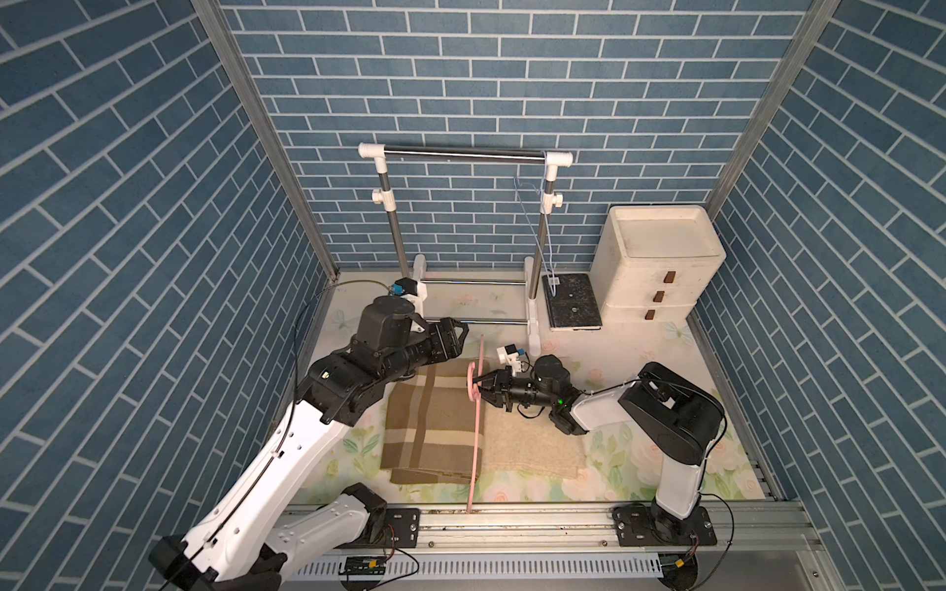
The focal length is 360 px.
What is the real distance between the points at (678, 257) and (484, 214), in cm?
55.0
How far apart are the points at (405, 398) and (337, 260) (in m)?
0.61
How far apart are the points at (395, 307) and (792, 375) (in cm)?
86.9
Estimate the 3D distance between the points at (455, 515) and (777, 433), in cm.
76.4
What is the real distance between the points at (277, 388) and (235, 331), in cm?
23.0
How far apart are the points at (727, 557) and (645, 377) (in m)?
0.45
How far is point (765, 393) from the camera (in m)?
0.88
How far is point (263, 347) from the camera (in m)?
0.90
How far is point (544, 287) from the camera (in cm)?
117.7
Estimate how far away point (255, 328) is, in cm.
86.4
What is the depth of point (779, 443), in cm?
83.8
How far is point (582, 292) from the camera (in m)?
1.15
